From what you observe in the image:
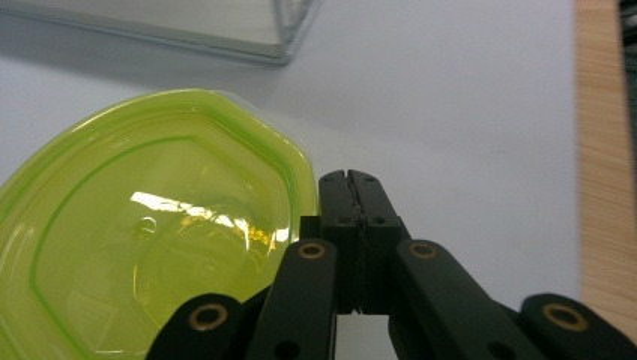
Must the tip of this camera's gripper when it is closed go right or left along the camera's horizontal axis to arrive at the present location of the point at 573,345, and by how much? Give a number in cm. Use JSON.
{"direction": "right", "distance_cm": 3.0}

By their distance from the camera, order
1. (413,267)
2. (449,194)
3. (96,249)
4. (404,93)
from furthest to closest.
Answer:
(404,93) → (449,194) → (96,249) → (413,267)

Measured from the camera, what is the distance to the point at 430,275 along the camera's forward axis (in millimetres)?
63

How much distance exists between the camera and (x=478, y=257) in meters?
0.151

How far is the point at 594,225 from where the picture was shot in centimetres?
15.7

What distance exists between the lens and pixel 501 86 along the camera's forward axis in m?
0.198

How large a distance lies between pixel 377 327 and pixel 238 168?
99mm

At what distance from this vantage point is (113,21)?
0.731 ft

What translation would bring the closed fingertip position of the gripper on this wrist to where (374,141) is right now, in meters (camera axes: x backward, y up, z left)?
(-0.071, 0.028, -0.023)

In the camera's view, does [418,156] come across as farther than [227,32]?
No

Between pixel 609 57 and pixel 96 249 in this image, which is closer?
pixel 96 249

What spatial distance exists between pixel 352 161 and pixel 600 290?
0.127 metres

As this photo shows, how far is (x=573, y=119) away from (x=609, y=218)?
6.0 centimetres

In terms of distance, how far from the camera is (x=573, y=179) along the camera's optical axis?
0.552 ft

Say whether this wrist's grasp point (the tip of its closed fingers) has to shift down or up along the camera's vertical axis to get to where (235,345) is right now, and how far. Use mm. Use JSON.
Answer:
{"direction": "down", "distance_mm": 20}

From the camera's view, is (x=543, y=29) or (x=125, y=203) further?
(x=543, y=29)

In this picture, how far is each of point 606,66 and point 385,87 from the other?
5.49 inches

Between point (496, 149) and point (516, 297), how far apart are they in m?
0.078

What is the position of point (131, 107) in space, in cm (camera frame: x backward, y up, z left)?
(-16.5, 3.7, 9.5)

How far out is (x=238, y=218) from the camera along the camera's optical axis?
148 millimetres

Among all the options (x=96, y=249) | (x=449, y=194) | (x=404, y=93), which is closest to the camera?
(x=96, y=249)

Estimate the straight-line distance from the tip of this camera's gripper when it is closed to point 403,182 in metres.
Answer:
0.069

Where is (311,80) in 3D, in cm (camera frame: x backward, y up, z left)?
(-20.8, 6.3, 0.4)

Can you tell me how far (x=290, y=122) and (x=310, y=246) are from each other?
0.129 m

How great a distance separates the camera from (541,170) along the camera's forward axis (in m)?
0.171

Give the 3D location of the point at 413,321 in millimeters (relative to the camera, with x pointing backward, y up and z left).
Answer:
(-63, -28, -19)

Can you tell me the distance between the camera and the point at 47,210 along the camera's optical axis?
0.478 ft
